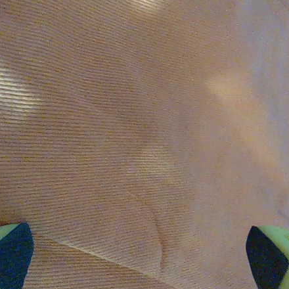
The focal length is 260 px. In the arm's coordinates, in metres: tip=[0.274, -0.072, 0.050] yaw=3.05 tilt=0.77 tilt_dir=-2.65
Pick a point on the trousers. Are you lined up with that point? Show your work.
Trousers: pixel (124, 128)
Where the gripper would land if it went straight down: (92, 196)
Offset right in the image ≈ 0.018 m
Offset up in the image ≈ 0.032 m
Image right, in the arm's axes = (cos(yaw), sin(yaw)) = (cos(3.05), sin(3.05)) = (-0.996, 0.091)
Image up, in the arm's axes = (-sin(yaw), cos(yaw)) = (-0.091, -0.996)
Move = offset right × image right + offset up × image up = 0.018 × (-0.996, 0.091) + 0.032 × (-0.091, -0.996) = (-0.021, -0.030) m
New position = tip + move = (0.274, -0.072) + (-0.021, -0.030) = (0.253, -0.102) m
Length of the move = √((-0.021)² + (-0.030)²) = 0.037 m
Lined up (within 0.02 m)? 0.037 ≥ 0.02, so no
